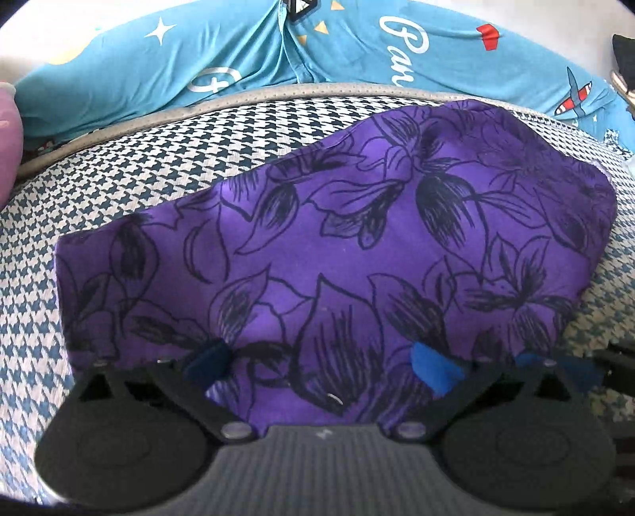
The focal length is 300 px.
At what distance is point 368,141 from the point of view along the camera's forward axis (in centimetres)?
22.3

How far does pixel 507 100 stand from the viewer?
1.337 ft

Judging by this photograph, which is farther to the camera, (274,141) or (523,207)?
(274,141)

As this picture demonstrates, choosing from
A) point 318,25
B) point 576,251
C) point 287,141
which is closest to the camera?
point 576,251

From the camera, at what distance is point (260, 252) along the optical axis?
0.599 ft

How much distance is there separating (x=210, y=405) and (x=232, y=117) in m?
0.342

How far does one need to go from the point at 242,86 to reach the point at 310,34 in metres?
0.124

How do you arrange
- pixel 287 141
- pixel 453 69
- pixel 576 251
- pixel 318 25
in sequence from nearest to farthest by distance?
pixel 576 251 < pixel 287 141 < pixel 318 25 < pixel 453 69

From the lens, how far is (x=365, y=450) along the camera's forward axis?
0.053 m

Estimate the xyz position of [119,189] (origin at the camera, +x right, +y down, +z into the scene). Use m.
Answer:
(-0.208, -0.083, 0.239)

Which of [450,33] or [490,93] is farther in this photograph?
[490,93]

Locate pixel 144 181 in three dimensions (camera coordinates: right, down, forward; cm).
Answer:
(-18.0, -9.1, 24.5)

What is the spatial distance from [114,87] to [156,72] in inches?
2.87

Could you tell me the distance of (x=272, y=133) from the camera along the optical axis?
0.286 metres

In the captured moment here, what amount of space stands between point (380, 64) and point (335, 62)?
70 mm

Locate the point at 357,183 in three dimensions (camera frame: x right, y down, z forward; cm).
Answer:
(2.5, -6.4, 20.8)

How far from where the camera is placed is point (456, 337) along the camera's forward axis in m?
0.153

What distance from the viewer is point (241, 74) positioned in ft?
1.097

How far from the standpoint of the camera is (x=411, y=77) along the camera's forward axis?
376 mm

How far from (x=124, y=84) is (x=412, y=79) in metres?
0.447

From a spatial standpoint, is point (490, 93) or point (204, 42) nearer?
point (204, 42)

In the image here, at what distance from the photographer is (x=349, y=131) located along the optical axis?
0.758 feet

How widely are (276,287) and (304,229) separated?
4.6 centimetres
